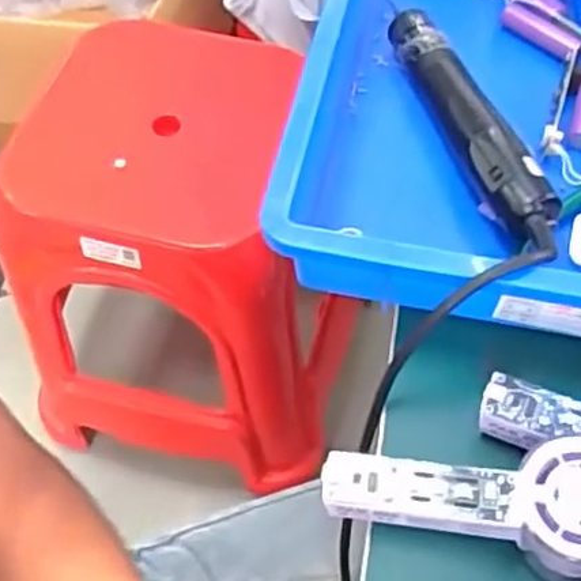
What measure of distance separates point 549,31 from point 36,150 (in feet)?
1.810

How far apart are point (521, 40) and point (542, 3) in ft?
0.120

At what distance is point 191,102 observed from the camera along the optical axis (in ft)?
3.023

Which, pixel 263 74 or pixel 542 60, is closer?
pixel 542 60

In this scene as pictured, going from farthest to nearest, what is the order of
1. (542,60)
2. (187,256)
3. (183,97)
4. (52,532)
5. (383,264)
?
(183,97), (187,256), (542,60), (383,264), (52,532)

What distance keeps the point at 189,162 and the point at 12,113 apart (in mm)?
637

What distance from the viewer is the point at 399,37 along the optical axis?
581mm

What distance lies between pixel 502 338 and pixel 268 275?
44.1 centimetres

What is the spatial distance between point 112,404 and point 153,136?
15.01 inches

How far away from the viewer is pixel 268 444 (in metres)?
1.118

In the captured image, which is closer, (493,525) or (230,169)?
(493,525)

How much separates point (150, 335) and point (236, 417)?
50.4 cm

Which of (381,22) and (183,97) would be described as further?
(183,97)

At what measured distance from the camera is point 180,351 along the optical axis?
1541mm

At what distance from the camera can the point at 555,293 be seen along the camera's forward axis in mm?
420

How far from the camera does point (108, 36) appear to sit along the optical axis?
994 millimetres

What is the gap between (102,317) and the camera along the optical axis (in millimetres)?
1559

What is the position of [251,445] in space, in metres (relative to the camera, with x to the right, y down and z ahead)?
(-0.051, 0.203, 1.123)

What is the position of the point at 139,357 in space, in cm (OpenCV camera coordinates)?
(-27.6, 12.0, 156.6)

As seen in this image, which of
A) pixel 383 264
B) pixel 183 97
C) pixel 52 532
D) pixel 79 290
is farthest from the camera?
pixel 79 290

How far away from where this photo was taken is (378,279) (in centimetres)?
44.8

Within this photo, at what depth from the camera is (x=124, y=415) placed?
111.4 cm

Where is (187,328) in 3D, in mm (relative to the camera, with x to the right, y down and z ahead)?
(-185, 67, 1528)
